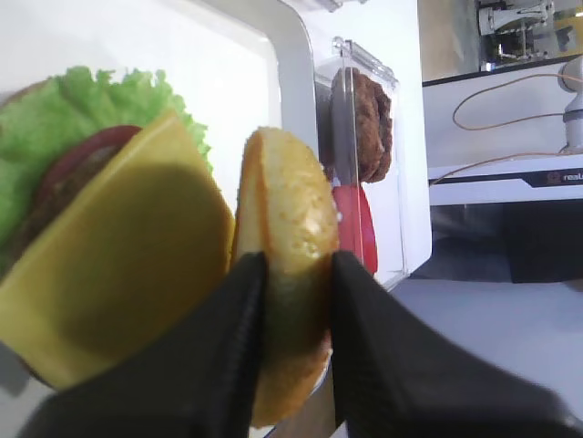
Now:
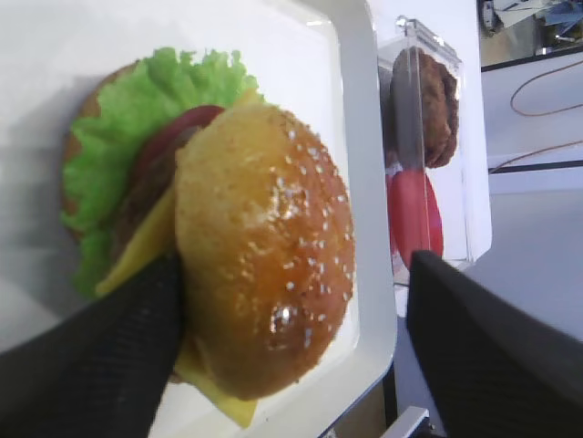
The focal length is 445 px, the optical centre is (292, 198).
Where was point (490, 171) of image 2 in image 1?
[432, 182]
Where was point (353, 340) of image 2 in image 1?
hidden
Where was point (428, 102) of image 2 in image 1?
[361, 122]
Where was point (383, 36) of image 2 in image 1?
[323, 54]
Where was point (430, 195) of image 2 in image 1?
[364, 211]
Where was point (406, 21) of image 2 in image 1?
[342, 42]
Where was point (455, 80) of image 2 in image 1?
[390, 100]
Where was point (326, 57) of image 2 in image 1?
[264, 74]
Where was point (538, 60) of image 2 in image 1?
[479, 77]
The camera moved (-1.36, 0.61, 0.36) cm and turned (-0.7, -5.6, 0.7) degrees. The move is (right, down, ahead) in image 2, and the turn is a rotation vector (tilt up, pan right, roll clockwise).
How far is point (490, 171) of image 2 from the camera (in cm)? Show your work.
Same point in image 1: (432, 182)
Lens distortion: small
With the camera's turn undone = (432, 182) rotated by (0.7, 5.6, -0.7) degrees = (481, 174)
Disparity in x = 481 − 490 = -9 px, too small to triangulate
Estimated depth ≈ 108.0 cm
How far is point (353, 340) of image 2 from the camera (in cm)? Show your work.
Same point in image 1: hidden, so can't triangulate
Estimated depth ≈ 31.8 cm
